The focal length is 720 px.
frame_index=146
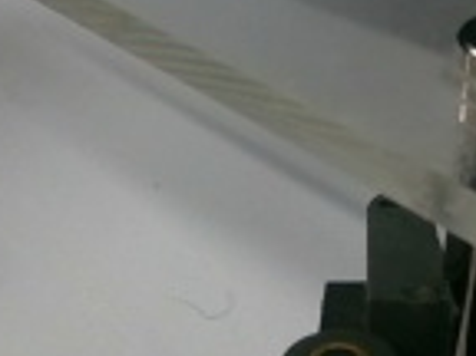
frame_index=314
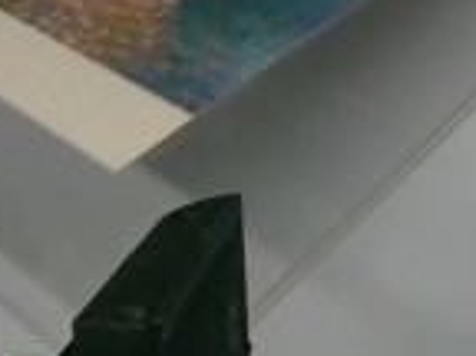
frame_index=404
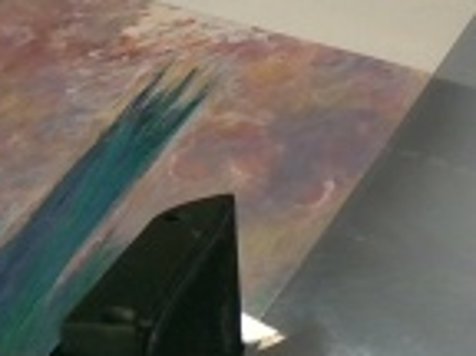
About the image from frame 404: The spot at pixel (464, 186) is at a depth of 14.6 cm.
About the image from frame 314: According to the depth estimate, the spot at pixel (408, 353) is 17.3 cm from the camera.
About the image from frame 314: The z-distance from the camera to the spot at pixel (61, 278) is 21.8 cm.
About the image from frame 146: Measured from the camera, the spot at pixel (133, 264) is 19.8 cm away.
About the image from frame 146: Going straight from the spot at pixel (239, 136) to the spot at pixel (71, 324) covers 6.9 cm.
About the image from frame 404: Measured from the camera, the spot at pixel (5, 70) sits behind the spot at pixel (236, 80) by 3.4 cm.
